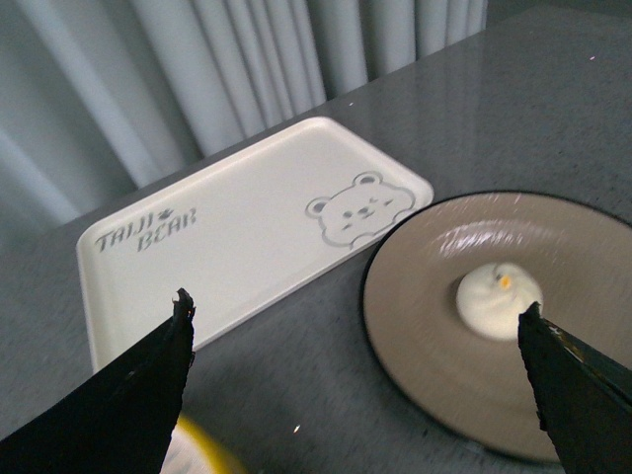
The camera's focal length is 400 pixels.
The answer for where the plate seen at (466, 377) is vertically in the image relative to the bear drawing is down.
Best lateral move for the gripper to line up with the tray seen at (244, 231): left.
Relative to the tray seen at (244, 231), the bear drawing seen at (371, 204) is, in the camera's directions, 14.9 centimeters right, 3.0 centimeters up and 1.4 centimeters back.
Best lateral move for the gripper to clear the plate seen at (466, 377): left.
the depth move for the tray seen at (244, 231) to reach the plate seen at (466, 377), relative to the camera, is closer
